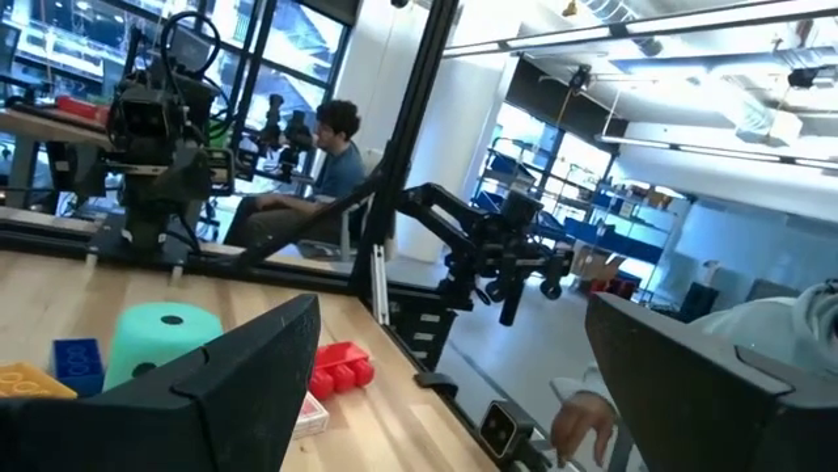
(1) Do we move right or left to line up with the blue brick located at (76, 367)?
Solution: Left
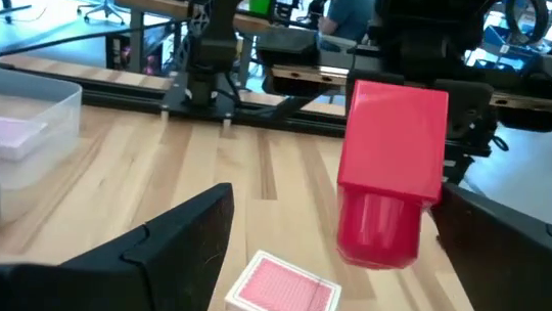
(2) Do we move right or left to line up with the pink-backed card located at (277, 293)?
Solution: Left
